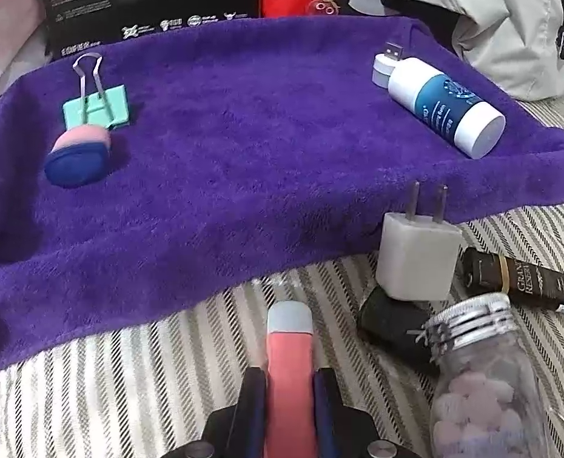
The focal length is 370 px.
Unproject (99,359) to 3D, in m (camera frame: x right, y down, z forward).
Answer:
(-0.071, 0.048, 0.124)

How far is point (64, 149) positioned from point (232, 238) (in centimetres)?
11.9

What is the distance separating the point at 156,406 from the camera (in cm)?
11.5

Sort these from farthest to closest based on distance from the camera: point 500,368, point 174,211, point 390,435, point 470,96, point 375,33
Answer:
point 375,33 → point 470,96 → point 174,211 → point 390,435 → point 500,368

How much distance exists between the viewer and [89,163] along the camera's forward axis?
17.7 centimetres

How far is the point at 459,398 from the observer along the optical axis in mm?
87

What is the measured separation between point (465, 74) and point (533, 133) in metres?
0.076

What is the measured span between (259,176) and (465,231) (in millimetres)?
108

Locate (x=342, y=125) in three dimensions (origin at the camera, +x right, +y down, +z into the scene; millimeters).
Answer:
(37, -65, 221)

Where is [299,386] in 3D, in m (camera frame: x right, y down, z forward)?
(0.005, 0.047, 0.105)

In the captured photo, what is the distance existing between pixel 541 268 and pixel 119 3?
0.388 metres

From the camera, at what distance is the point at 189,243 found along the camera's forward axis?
12.2 centimetres

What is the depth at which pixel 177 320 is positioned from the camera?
0.447 ft

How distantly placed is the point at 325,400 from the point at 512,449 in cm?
5.5

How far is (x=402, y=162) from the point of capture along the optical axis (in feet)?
0.655

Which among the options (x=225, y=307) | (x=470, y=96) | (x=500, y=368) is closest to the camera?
(x=500, y=368)

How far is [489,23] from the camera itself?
0.257 meters

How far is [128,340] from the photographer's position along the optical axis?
5.12 inches

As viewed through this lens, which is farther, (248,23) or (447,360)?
(248,23)

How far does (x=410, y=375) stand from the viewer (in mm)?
125

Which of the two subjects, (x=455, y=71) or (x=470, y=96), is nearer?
(x=470, y=96)

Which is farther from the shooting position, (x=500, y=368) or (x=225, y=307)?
(x=225, y=307)

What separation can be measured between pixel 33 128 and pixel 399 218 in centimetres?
23.3
